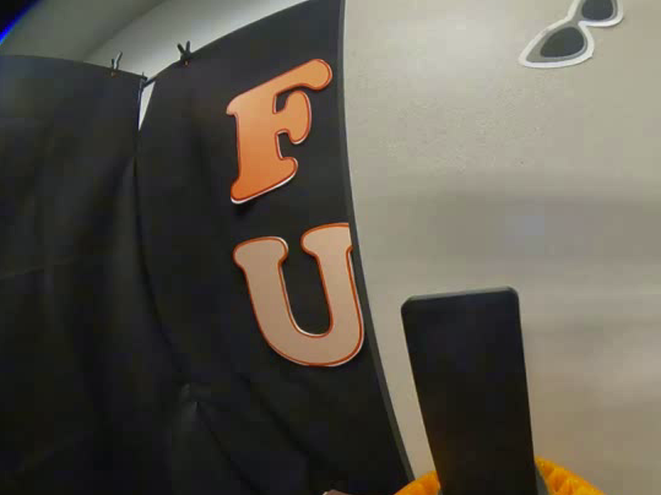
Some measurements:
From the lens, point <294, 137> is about 77.8 cm away.
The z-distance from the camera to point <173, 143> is 97.3 cm.
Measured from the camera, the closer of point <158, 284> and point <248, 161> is point <248, 161>.
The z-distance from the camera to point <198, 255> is 91.2 cm.
